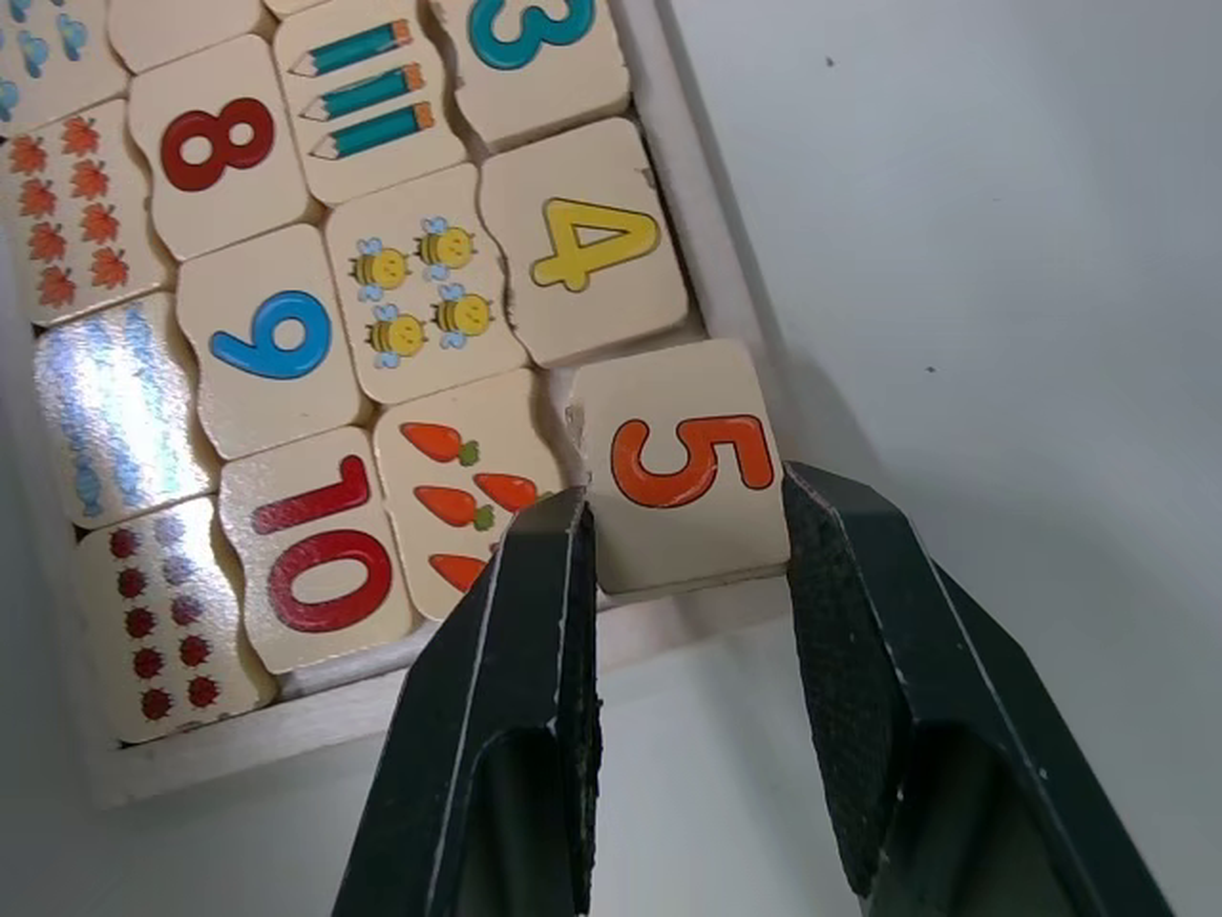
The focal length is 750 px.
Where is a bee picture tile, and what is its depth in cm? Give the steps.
Pixel: (413, 253)
Edges: (393, 187), (447, 386)
Apparent size = √((447 - 393)² + (386 - 187)²) = 206 px
Real size ≈ 3.5 cm
Depth = focal length · real size / apparent size = 750 · 3.5 / 206 = 12.7 cm
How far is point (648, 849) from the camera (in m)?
0.116
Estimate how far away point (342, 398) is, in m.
0.122
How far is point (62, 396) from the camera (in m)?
0.128
